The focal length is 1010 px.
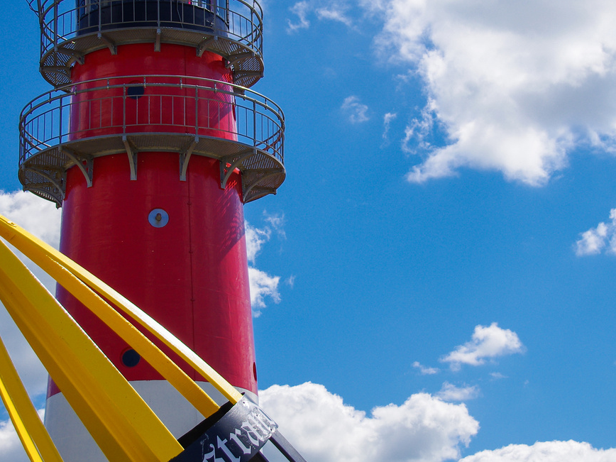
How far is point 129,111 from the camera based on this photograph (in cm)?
2044

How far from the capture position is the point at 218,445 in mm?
10039

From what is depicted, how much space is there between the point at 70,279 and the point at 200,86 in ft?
32.7

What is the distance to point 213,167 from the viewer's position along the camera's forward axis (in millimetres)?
20927

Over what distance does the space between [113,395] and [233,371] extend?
9.63m

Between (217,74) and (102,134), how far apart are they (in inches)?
115

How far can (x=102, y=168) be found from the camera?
20458 mm

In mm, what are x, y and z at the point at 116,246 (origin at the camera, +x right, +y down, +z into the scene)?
(-3709, 301, 19702)

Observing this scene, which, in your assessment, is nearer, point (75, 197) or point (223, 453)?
point (223, 453)

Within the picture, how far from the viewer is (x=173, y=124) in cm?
2024

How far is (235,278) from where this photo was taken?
2065cm

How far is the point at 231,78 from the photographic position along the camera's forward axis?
22.4 meters

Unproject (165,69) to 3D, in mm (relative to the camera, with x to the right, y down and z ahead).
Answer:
(-2942, -3326, 20797)

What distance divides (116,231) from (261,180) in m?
3.68

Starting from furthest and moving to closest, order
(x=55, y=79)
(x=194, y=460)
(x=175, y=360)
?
1. (x=55, y=79)
2. (x=175, y=360)
3. (x=194, y=460)

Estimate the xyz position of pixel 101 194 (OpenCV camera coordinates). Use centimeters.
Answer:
(-413, -74, 2024)

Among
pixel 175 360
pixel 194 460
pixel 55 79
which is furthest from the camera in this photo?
pixel 55 79

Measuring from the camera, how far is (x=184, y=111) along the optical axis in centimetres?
2021

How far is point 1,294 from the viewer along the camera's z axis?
11093 mm

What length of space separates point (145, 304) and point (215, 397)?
2.61 m

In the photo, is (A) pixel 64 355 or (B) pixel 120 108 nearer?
(A) pixel 64 355

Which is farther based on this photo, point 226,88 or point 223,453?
point 226,88

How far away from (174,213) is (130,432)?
10.3 m
